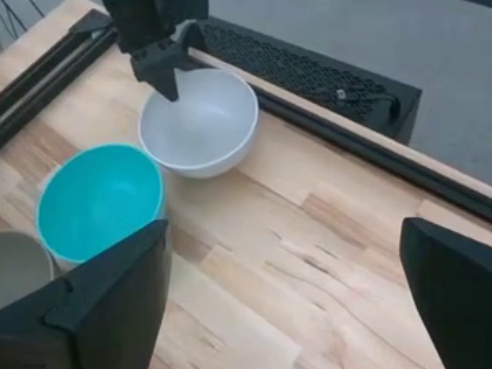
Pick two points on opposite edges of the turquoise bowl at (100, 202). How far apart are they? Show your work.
Actual size ≈ 14.8 cm
Opposite edges: (39, 232), (155, 165)
Size in the image = √((155 − 39)² + (232 − 165)²) = 134 px
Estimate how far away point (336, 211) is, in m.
0.530
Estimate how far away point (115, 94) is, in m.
0.694
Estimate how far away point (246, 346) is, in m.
0.466
